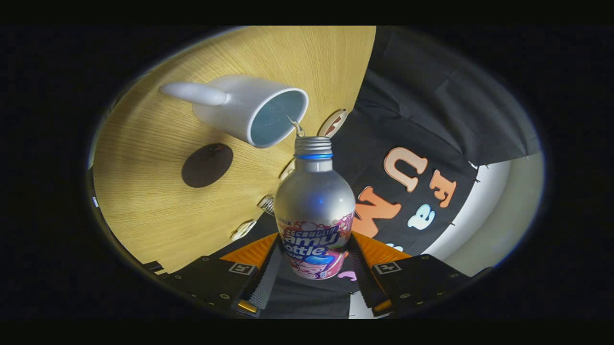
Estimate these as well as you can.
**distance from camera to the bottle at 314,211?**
Approximately 10.3 cm.

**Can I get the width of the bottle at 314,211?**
Approximately 6.3 cm.

